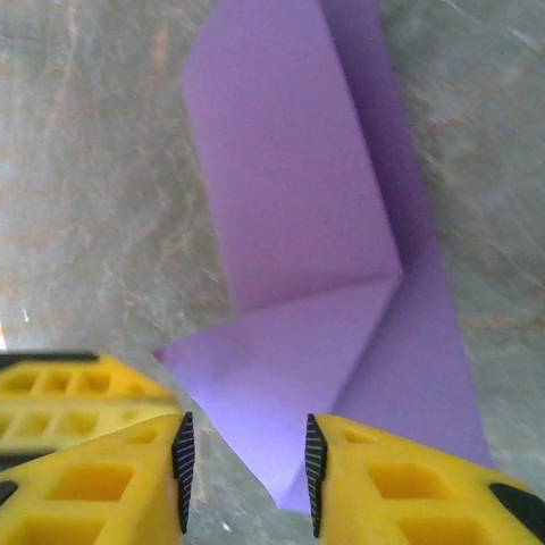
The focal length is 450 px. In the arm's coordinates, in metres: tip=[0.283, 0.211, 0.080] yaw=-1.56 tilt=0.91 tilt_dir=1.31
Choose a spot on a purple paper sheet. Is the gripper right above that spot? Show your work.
Purple paper sheet: pixel (292, 91)
Going straight down, the gripper lands at: (418, 353)
Offset right in the image ≈ -0.053 m
Offset up in the image ≈ 0.081 m
Image right, in the arm's axes = (cos(yaw), sin(yaw)) = (cos(-1.56), sin(-1.56)) = (0.011, -1.000)
Image up, in the arm's axes = (-sin(yaw), cos(yaw)) = (1.000, 0.011)
Move = offset right × image right + offset up × image up = -0.053 × (0.011, -1.000) + 0.081 × (1.000, 0.011) = (0.080, 0.054) m
Goal = tip + move = (0.283, 0.211) + (0.080, 0.054) = (0.363, 0.265) m
Length of the move = √(0.080² + 0.054²) = 0.097 m
Lined up (within 0.02 m)? 0.097 ≥ 0.02, so no
